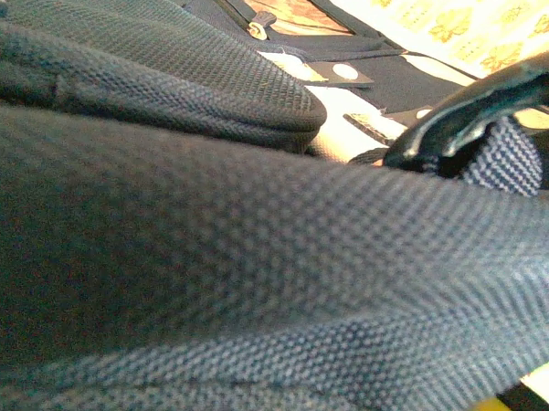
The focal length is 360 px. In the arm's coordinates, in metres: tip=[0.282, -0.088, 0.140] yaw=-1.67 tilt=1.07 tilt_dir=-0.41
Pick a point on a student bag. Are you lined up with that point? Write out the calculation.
Student bag: pixel (238, 247)
Where the gripper would land if lowered straight down: (266, 322)
Gap right in the image ≈ -0.029 m
Gap up in the image ≈ 0.000 m
Image right, in the arm's axes = (cos(yaw), sin(yaw)) = (cos(-1.67), sin(-1.67)) = (-0.099, -0.995)
Image up, in the arm's axes = (-sin(yaw), cos(yaw)) = (0.995, -0.099)
Move = gap right × image right + gap up × image up = -0.029 × (-0.099, -0.995) + 0.000 × (0.995, -0.099) = (0.003, 0.029) m
New position = tip + move = (0.282, -0.088) + (0.003, 0.029) = (0.285, -0.059) m
Distance to move = √(0.003² + 0.029²) = 0.029 m
Lined up (within 0.02 m)? 0.029 ≥ 0.02, so no
